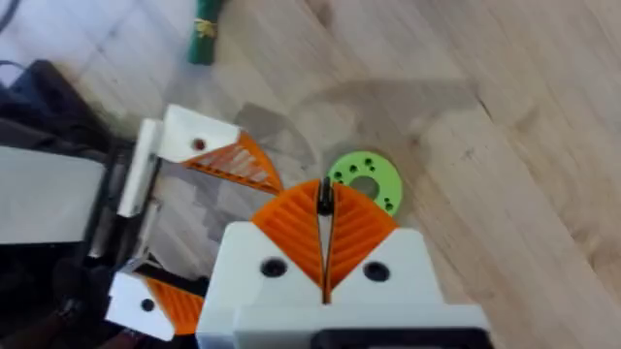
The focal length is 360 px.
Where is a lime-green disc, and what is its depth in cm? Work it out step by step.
Position in the image: (361, 166)
Opposite edges: (339, 158), (402, 195)
Size in the image = sqrt((402 - 339)^2 + (195 - 158)^2) = 73 px
True size ≈ 8.3 cm
Distance = focal length * true size / size in the image = 360 * 8.3 / 73 = 40.9 cm
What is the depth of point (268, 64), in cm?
40.4
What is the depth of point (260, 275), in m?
0.113
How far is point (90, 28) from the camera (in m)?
0.413
